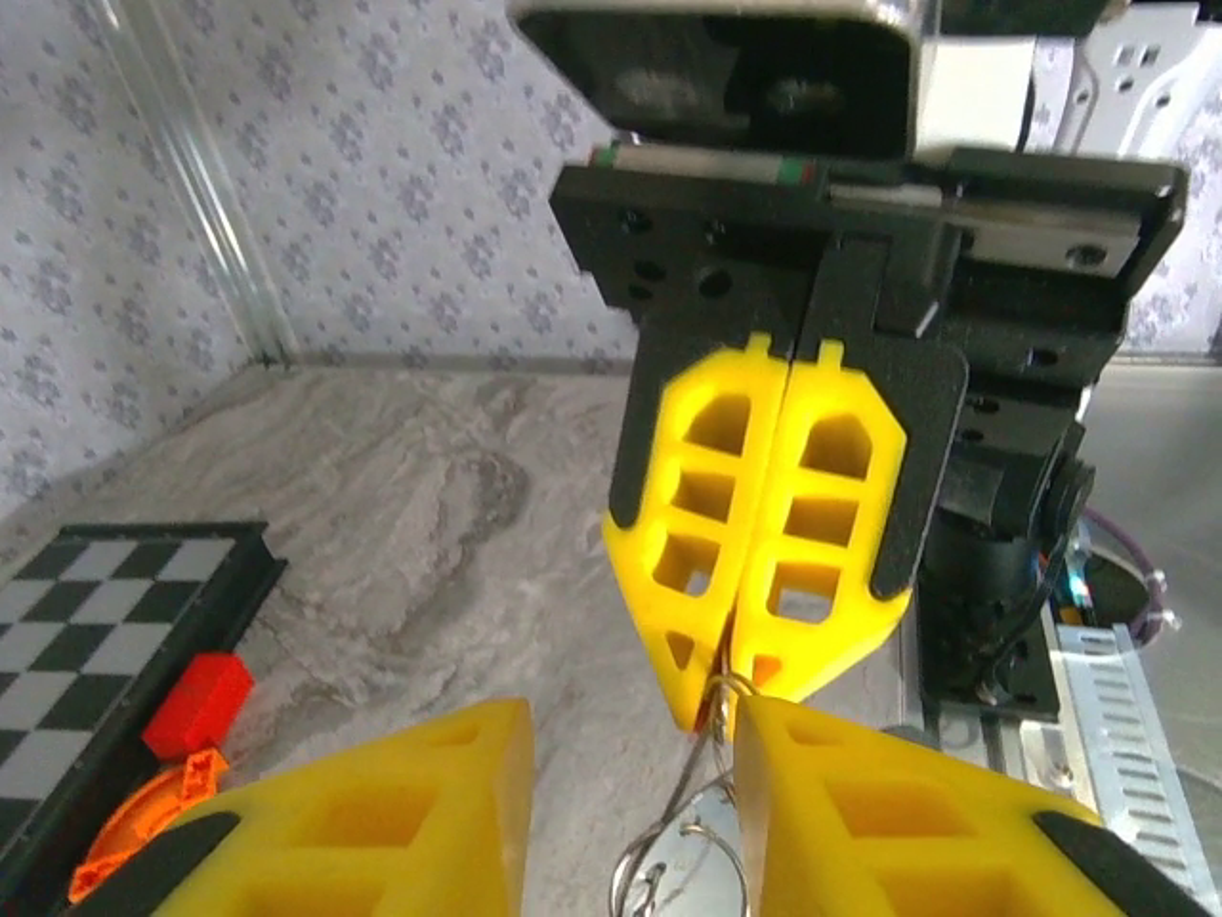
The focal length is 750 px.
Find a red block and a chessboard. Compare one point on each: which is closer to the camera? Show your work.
Red block: at (193, 721), depth ~ 43.5 cm
Chessboard: at (111, 606), depth ~ 50.3 cm
Depths: 43.5 < 50.3
Closer: red block
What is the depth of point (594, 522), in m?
0.579
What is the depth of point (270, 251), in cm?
86.5
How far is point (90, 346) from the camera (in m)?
0.721
